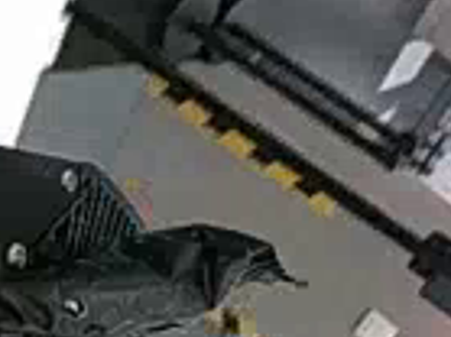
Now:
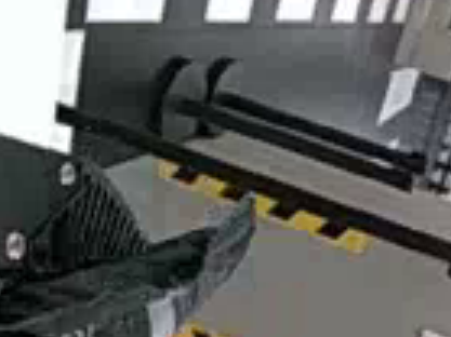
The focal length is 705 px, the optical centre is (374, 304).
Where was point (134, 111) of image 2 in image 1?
[139, 18]
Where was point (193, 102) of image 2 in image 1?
[199, 24]
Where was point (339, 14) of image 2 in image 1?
out of view
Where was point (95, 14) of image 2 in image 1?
out of view
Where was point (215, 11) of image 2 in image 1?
out of view
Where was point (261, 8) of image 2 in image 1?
out of view
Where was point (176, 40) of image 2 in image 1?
out of view
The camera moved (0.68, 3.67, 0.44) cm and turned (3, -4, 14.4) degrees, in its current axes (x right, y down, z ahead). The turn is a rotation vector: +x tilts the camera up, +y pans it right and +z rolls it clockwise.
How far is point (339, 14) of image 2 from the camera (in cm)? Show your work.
In image 1: out of view, so can't triangulate
Estimated depth ≈ 398.4 cm
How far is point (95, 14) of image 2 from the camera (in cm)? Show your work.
In image 1: out of view, so can't triangulate
Estimated depth ≈ 179.4 cm
